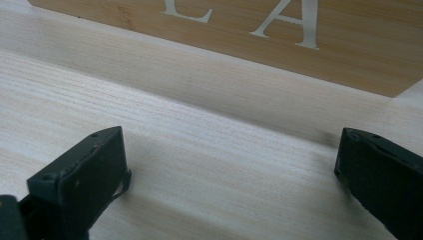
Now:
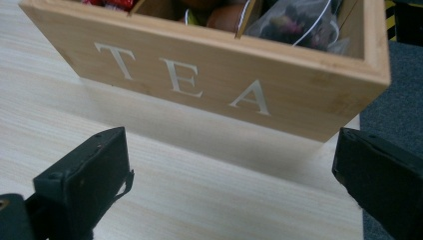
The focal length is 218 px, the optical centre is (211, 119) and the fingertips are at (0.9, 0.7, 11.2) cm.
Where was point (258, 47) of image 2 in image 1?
out of view
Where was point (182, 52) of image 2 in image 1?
out of view
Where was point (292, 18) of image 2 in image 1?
out of view
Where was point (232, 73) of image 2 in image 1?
out of view
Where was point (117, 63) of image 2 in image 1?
out of view
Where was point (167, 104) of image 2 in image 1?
[156, 42]
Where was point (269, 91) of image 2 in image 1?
out of view
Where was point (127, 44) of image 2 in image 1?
out of view
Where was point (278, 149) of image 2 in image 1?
[325, 105]
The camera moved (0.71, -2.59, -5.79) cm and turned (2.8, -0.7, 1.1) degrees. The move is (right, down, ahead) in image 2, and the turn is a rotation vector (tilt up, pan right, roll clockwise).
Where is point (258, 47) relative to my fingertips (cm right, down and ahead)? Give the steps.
In image 1: out of view, so can't triangulate
Depth ≈ 11.8 cm
Right of the camera = (x - centre x) × depth / focal length = (258 - 211) × 11.8 / 218 = 2.5 cm
Down from the camera = (y - centre y) × depth / focal length = (47 - 119) × 11.8 / 218 = -3.9 cm
From the fingertips = (right, down, depth) - fingertips = (2.5, -3.9, 11.8) - (0.9, 0.7, 11.2) = (1.6, -4.6, 0.6) cm
Between the fingers? no
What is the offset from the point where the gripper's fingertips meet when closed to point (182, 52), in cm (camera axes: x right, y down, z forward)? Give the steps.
In image 1: out of view, so can't triangulate
Depth ≈ 13.3 cm
Right of the camera = (x - centre x) × depth / focal length = (182 - 211) × 13.3 / 218 = -1.8 cm
Down from the camera = (y - centre y) × depth / focal length = (52 - 119) × 13.3 / 218 = -4.1 cm
From the fingertips = (right, down, depth) - fingertips = (-1.8, -4.1, 13.3) - (0.9, 0.7, 11.2) = (-2.7, -4.8, 2.1) cm
Between the fingers? no
